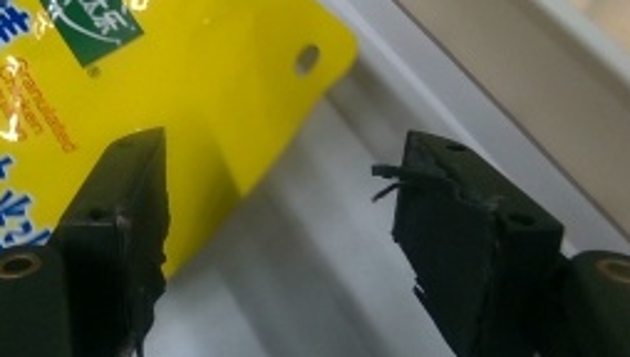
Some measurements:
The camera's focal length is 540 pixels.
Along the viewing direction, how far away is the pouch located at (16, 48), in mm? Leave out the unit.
134
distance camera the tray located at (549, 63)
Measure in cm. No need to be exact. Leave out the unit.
10
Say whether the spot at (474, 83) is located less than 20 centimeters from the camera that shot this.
Yes.
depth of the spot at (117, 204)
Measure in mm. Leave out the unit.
73
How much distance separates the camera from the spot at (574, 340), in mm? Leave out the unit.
70
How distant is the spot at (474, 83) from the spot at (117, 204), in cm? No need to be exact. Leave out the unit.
10
